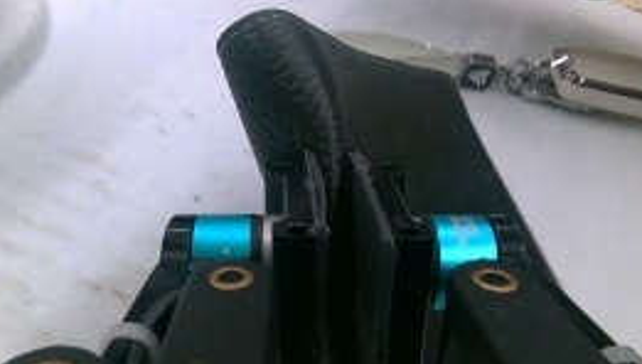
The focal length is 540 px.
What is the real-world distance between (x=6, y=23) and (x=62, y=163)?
0.07 m

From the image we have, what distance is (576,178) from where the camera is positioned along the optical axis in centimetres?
24.4

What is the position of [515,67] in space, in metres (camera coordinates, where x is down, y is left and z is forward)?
(-0.057, -0.097, 0.275)

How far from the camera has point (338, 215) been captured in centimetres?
10.2

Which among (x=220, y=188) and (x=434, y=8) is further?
(x=434, y=8)

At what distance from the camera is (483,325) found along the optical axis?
2.56 inches

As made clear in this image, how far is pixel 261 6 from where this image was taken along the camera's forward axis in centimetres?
28.8

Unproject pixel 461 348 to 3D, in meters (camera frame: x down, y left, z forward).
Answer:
(0.022, -0.018, 0.071)

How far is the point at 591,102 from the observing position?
26.8cm

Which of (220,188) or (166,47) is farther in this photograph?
(166,47)

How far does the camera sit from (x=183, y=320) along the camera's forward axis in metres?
0.06

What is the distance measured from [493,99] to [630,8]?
0.18m

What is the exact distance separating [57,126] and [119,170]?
34 mm

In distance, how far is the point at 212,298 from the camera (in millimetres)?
68

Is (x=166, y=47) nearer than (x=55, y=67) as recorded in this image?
No

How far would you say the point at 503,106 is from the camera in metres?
0.27

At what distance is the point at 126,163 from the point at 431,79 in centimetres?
11.3

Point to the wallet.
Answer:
(352, 106)
